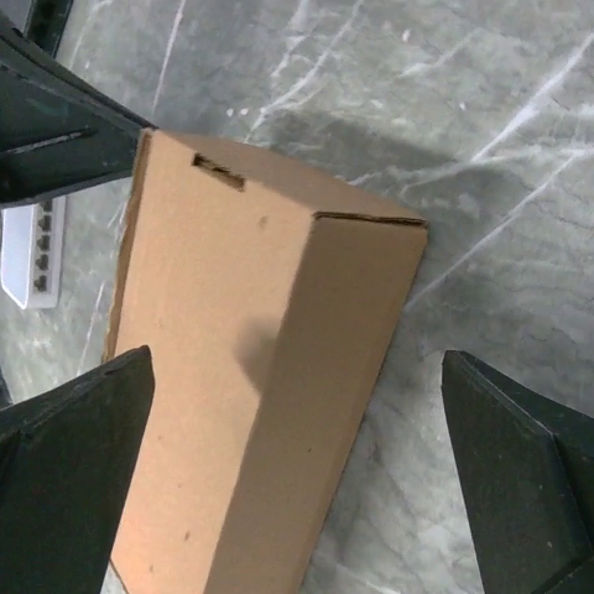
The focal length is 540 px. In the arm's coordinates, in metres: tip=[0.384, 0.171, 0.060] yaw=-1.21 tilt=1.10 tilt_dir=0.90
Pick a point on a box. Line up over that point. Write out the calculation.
Box: at (271, 256)
Spot straight below the gripper: (362, 354)
Gap right in the image ~ -0.005 m
Gap up in the image ~ 0.029 m
Image right, in the arm's axes = (cos(yaw), sin(yaw)) = (cos(-1.21), sin(-1.21)) = (0.353, -0.936)
Image up, in the arm's axes = (-sin(yaw), cos(yaw)) = (0.936, 0.353)
Move = gap right * image right + gap up * image up = -0.005 * (0.353, -0.936) + 0.029 * (0.936, 0.353) = (0.025, 0.015) m
New position = tip + move = (0.384, 0.171) + (0.025, 0.015) = (0.409, 0.186) m
Distance to move = sqrt(0.025**2 + 0.015**2) = 0.029 m
Lined up before the move (within 0.02 m)? 0.029 >= 0.02, so no
